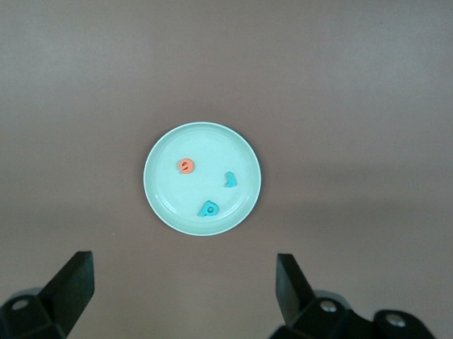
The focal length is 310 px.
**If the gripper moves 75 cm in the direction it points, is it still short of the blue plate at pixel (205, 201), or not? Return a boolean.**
false

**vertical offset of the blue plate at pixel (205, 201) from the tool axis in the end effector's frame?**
8.2 cm down

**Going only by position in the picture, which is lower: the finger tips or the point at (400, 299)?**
the point at (400, 299)

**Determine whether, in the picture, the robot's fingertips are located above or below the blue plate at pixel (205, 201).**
below

